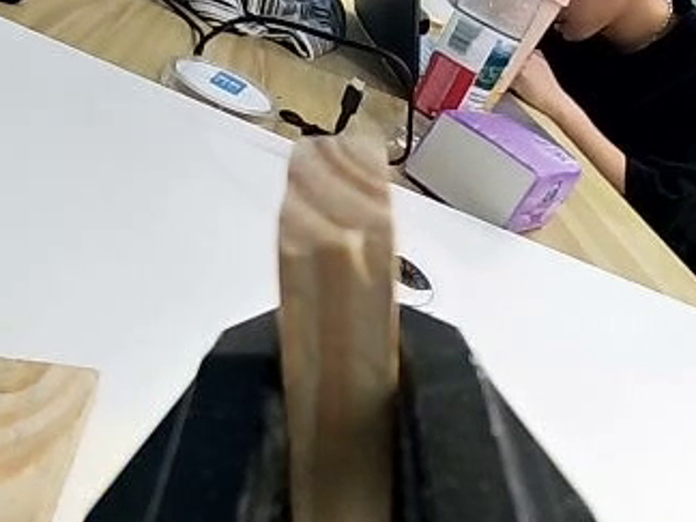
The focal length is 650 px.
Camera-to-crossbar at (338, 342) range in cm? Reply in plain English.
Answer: Its depth is about 6.5 cm.
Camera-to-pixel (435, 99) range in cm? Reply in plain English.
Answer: It's roughly 59.1 cm from the lens.
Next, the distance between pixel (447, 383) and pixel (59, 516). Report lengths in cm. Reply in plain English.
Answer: Somewhere around 14.6 cm.
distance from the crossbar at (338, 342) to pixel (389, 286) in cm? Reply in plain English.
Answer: Best guess: 0.8 cm.
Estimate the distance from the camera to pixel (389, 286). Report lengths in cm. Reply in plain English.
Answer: The depth is 6.4 cm.
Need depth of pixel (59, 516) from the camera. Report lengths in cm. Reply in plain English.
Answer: Approximately 17.1 cm.
